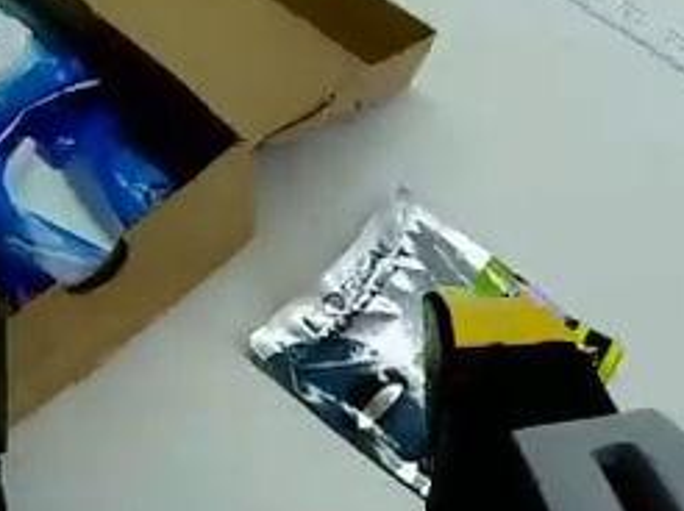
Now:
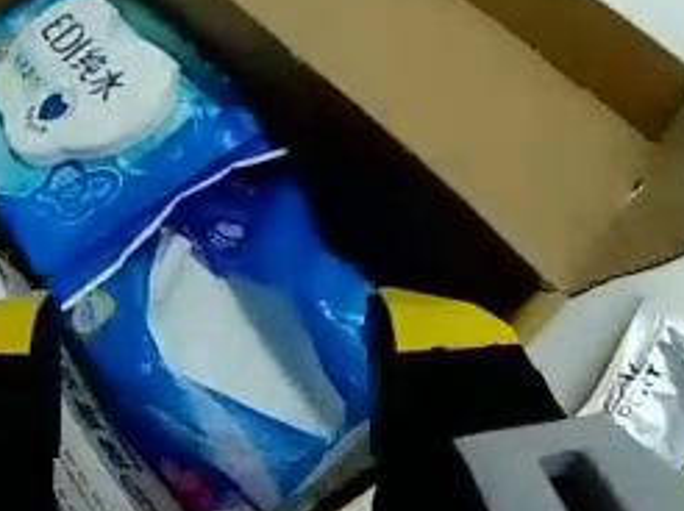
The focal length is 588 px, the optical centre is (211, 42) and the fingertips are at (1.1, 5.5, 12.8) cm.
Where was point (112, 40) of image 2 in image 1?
out of view
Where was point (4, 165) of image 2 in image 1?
out of view
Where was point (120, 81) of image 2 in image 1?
out of view
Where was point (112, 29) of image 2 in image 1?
out of view
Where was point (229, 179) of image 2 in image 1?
[62, 101]
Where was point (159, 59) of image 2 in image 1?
[19, 29]
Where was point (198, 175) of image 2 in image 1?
[40, 95]
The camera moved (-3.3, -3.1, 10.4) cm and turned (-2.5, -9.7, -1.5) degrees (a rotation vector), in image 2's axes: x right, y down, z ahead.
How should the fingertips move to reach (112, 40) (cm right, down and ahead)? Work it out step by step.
Same point in image 1: out of view, so can't triangulate
Depth ≈ 25.0 cm
Right of the camera = (x − centre x) × depth / focal length = (112 − 211) × 25.0 / 588 = -4.2 cm
Down from the camera = (y − centre y) × depth / focal length = (40 − 42) × 25.0 / 588 = -0.1 cm
From the fingertips = (right, down, depth) − fingertips = (-4.2, -0.1, 25.0) − (1.1, 5.5, 12.8) = (-5.3, -5.6, 12.2) cm
Between the fingers? no
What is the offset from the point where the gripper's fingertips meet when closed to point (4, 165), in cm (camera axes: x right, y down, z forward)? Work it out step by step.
Same point in image 1: out of view, so can't triangulate
Depth ≈ 22.1 cm
Right of the camera ≈ -8.3 cm
Down from the camera ≈ 4.9 cm
From the fingertips = (right, down, depth) − fingertips = (-8.3, 4.9, 22.1) − (1.1, 5.5, 12.8) = (-9.4, -0.6, 9.3) cm
Between the fingers? no
